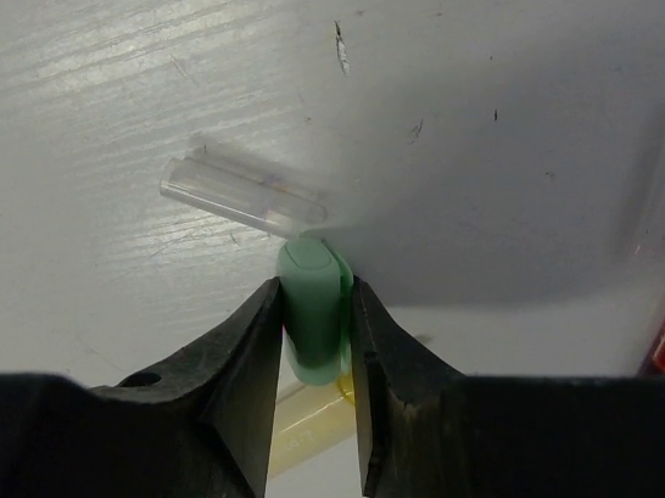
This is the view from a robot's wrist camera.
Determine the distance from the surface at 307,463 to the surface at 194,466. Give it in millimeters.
144 millimeters
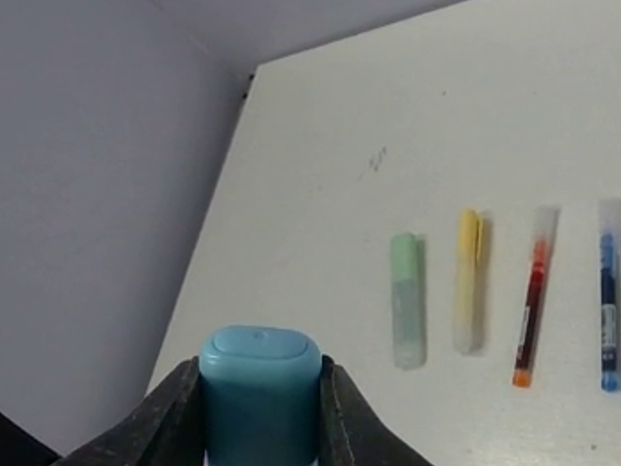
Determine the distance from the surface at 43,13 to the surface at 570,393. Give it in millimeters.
662 millimeters
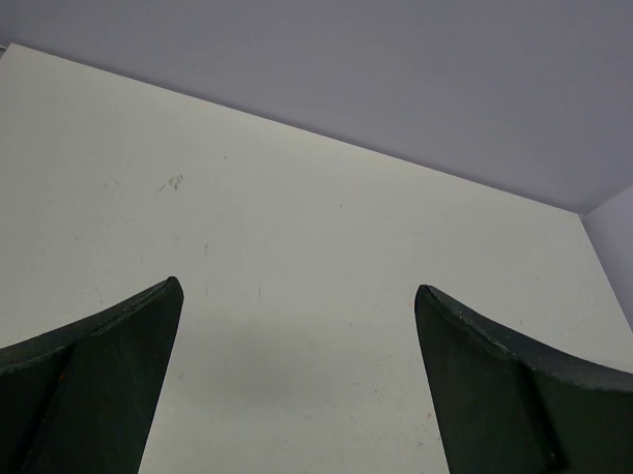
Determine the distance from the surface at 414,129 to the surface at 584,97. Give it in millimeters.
275 millimeters
